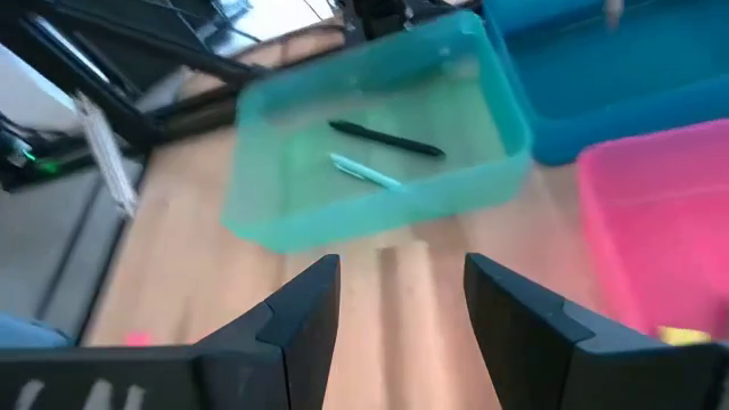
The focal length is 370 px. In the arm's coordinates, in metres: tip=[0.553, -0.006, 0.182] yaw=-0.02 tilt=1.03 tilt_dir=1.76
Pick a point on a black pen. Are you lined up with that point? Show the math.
Black pen: pixel (345, 126)
Going straight down, the gripper lands at: (475, 385)
Offset right in the image ≈ -0.097 m
Offset up in the image ≈ 0.265 m
Image right, in the arm's axes = (cos(yaw), sin(yaw)) = (cos(-0.02), sin(-0.02)) = (1.000, -0.020)
Image up, in the arm's axes = (-sin(yaw), cos(yaw)) = (0.020, 1.000)
Move = offset right × image right + offset up × image up = -0.097 × (1.000, -0.020) + 0.265 × (0.020, 1.000) = (-0.092, 0.267) m
Target = tip + move = (0.553, -0.006) + (-0.092, 0.267) = (0.461, 0.261) m
Distance to move = √((-0.092)² + 0.267²) = 0.282 m
Lined up (within 0.02 m)? 0.282 ≥ 0.02, so no
